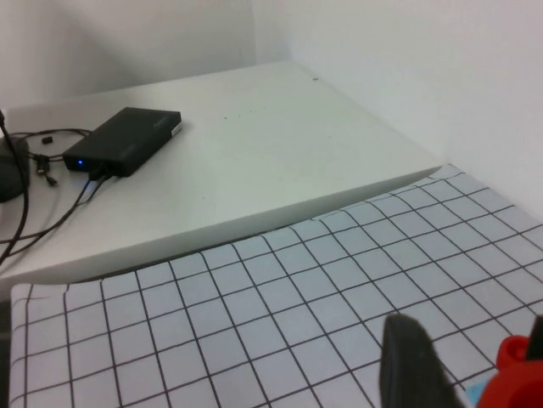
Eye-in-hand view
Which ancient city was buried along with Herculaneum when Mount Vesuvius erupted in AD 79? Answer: Pompeii was buried along with Herculaneum.
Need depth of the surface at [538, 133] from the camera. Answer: 22.7 in
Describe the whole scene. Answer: A plain white surface runs along a pale wall, with a black box and some dark cables at its left side. In front of it is a white surface marked with a grid of black lines. At the bottom right, blurry dark shapes are close to the camera, next to something red and a bit of light blue.
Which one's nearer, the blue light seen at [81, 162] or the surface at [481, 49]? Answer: the surface at [481, 49]
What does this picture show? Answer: A white surface with a black box and cables on it stands beside a lower surface covered in a black-and-white grid, with blurry dark and red shapes in the bottom right corner.
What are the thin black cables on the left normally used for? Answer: Carrying power or data
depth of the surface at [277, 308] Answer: 20.4 in
